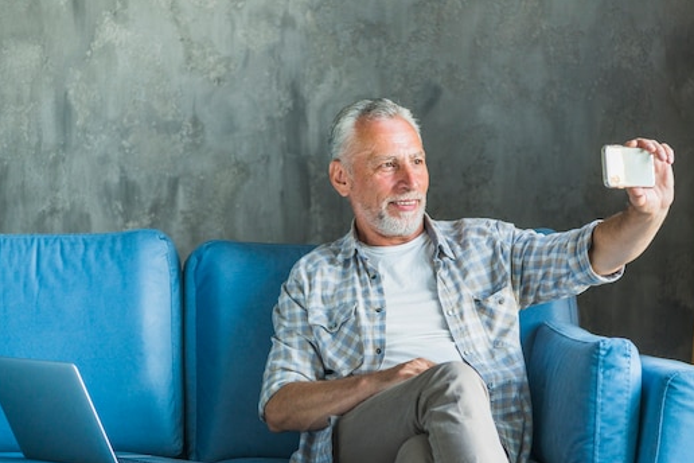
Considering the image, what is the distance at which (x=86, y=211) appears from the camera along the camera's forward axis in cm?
320

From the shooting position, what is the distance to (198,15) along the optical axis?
3.17 meters

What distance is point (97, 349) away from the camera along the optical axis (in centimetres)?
269

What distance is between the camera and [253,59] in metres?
3.19

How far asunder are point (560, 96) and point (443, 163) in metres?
0.38

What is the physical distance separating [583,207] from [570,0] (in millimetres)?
577

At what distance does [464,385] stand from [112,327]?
100 centimetres

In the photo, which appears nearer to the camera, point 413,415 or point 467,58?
point 413,415

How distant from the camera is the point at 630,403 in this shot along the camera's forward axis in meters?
2.17

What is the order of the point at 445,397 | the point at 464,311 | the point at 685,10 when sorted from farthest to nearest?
the point at 685,10 → the point at 464,311 → the point at 445,397

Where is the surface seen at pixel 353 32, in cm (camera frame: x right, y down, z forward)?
(2, -55, 320)

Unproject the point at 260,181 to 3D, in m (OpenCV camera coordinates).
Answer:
(-0.24, -0.14, 3.20)

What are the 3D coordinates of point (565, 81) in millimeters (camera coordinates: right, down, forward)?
(610, -418, 3200)

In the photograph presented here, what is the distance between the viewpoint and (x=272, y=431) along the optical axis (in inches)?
99.4

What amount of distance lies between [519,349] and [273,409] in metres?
0.55

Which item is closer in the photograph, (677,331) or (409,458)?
(409,458)

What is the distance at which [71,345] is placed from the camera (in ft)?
8.82

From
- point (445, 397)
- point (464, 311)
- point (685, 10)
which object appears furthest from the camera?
point (685, 10)

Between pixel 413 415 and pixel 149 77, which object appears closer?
pixel 413 415

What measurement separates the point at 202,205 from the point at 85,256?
512 millimetres

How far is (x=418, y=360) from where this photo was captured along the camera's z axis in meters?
2.35

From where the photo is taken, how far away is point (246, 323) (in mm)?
2712

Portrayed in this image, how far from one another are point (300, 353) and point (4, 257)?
786 mm
